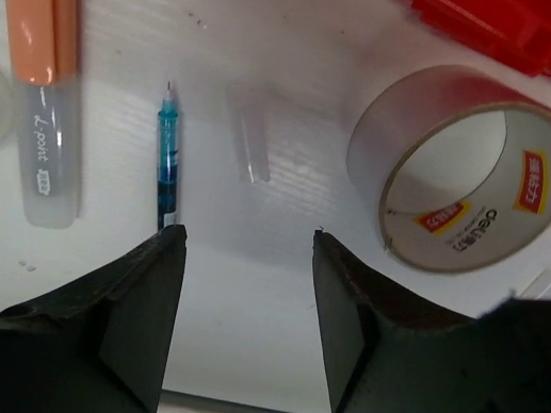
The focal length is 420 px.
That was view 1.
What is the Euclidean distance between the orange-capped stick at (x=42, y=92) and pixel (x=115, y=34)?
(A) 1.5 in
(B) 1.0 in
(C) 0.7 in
A
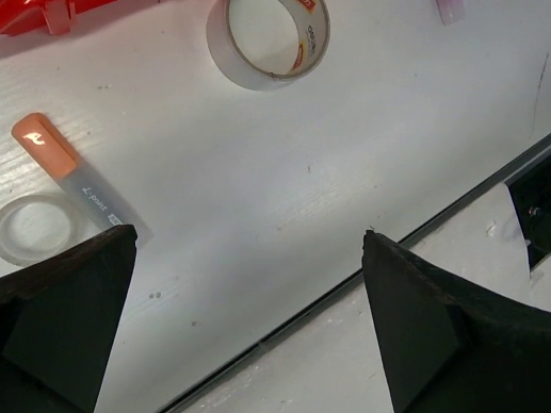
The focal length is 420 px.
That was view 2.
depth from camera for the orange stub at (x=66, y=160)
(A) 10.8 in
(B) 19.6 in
A
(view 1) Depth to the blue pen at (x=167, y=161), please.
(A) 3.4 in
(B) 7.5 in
B
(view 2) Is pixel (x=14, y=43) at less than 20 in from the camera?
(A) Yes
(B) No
A
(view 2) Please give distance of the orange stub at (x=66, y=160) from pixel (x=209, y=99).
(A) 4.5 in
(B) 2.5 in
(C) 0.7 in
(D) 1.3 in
A
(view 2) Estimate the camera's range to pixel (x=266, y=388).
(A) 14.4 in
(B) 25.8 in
A
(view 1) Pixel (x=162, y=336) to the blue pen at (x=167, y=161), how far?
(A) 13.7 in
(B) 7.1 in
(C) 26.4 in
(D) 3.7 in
D
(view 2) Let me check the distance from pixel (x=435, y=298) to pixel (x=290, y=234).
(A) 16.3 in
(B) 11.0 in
B
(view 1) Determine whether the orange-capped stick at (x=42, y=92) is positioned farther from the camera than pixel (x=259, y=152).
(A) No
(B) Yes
A
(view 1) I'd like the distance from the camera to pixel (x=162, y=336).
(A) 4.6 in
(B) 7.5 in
A
